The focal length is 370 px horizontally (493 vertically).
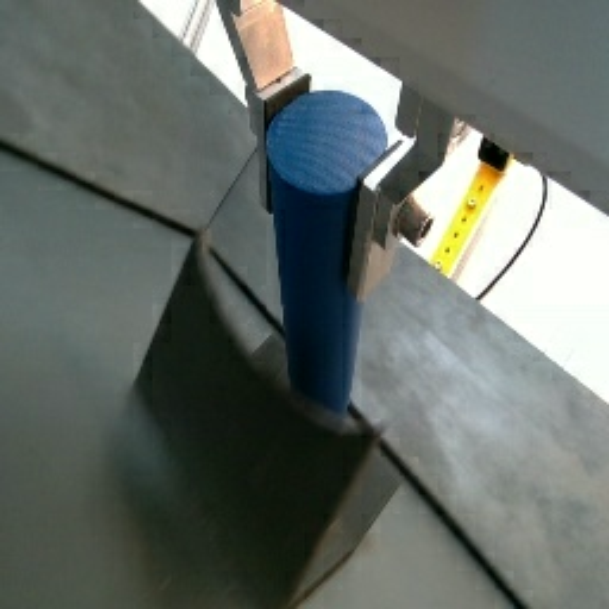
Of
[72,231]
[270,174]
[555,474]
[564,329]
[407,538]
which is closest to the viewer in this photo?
[270,174]

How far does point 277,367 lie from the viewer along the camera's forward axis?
0.876 ft

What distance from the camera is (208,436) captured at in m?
0.175

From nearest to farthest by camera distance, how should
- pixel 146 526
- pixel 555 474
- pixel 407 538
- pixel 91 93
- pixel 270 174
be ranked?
pixel 270 174
pixel 146 526
pixel 407 538
pixel 555 474
pixel 91 93

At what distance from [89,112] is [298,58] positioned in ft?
1.577

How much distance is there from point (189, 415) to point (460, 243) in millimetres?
458

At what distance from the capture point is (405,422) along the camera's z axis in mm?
363

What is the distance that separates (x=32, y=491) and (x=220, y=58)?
2.982 ft

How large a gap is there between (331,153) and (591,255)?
523 millimetres

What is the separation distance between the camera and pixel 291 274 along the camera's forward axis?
0.139 meters

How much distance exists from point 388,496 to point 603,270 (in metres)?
0.446

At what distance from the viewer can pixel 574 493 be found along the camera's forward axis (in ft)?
1.071

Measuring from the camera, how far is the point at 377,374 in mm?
392

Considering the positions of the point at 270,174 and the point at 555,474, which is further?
the point at 555,474

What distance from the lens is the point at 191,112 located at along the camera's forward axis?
20.46 inches

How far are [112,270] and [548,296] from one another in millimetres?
528

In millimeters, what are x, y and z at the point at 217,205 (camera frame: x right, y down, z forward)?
(-117, -112, 548)

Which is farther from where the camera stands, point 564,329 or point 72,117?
point 564,329

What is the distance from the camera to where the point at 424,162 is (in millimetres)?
97

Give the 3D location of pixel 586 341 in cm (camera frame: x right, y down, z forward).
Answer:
(37.8, 3.3, 48.2)

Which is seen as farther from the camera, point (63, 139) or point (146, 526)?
point (63, 139)

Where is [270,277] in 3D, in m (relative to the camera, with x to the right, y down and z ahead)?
(-0.034, -0.029, 0.472)

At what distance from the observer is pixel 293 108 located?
0.422 feet
